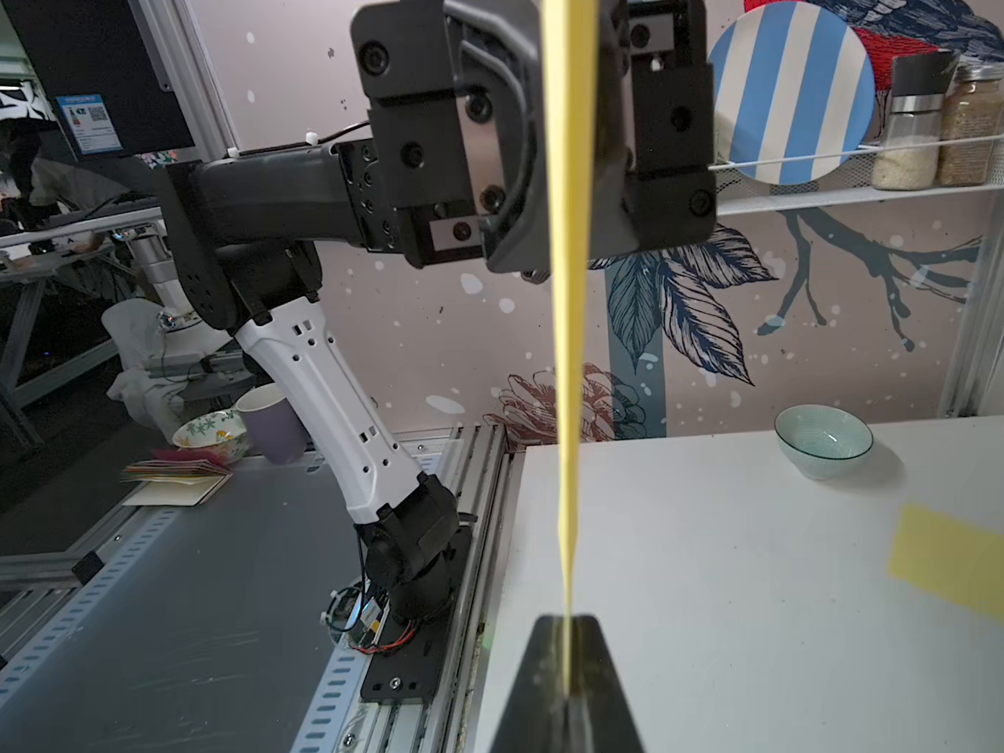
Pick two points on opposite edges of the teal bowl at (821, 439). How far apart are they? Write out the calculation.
True size ≈ 11.4 cm
Opposite edges: (793, 406), (852, 469)
Apparent size = √((852 - 793)² + (469 - 406)²) = 86 px
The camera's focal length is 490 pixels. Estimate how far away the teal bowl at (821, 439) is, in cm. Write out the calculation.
Distance = focal length · true size / apparent size = 490 · 11.4 / 86 = 65.0 cm
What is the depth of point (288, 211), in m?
0.322
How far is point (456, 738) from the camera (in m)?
0.427
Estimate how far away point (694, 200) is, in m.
0.147
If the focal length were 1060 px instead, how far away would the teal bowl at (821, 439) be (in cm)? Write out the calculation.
Distance = focal length · true size / apparent size = 1060 · 11.4 / 86 = 140.5 cm
